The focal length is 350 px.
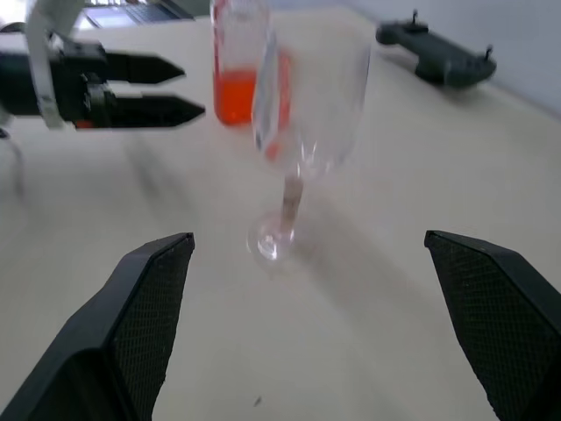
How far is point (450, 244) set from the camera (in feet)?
0.30

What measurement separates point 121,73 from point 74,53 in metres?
0.08

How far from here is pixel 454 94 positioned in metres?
0.56

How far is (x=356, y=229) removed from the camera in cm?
32.6

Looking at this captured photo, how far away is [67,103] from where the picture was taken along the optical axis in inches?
10.48

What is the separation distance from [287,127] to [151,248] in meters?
0.15

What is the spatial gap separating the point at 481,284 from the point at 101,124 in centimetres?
28.6

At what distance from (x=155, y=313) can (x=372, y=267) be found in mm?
248

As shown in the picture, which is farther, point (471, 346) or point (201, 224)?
point (201, 224)

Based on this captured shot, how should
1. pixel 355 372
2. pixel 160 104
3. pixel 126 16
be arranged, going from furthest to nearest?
1. pixel 126 16
2. pixel 160 104
3. pixel 355 372

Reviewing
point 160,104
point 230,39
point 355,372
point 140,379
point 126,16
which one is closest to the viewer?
point 140,379

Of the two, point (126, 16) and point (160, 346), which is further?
point (126, 16)

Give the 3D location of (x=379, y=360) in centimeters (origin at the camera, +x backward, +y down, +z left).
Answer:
(-23.8, 10.4, -7.0)

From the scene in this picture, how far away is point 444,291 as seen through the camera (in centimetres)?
9.5

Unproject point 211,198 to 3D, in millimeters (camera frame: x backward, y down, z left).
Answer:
(-335, -12, 64)

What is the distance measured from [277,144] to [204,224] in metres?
0.12

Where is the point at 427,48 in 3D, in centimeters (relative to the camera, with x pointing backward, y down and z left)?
(-54.9, -26.0, -23.9)

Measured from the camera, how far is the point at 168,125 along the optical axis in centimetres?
30.8

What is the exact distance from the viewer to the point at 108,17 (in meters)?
1.01

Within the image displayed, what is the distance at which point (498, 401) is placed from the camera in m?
0.07

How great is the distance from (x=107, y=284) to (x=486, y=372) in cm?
8.3

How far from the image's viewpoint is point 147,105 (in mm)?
285

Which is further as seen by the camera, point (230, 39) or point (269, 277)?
point (230, 39)
